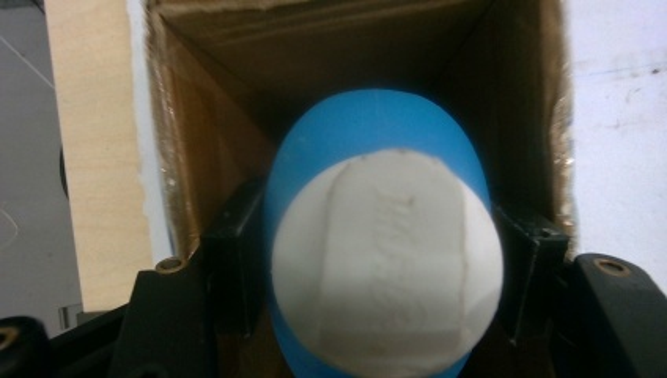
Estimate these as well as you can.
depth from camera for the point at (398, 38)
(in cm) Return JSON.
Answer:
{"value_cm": 9.6}
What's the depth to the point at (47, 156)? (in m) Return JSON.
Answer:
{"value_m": 1.002}
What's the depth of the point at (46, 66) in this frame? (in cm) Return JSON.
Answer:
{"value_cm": 99.6}
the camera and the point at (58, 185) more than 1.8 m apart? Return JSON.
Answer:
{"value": false}
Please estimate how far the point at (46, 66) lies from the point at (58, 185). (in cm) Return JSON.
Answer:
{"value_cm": 34.8}
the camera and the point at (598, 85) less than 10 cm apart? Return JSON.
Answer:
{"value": false}
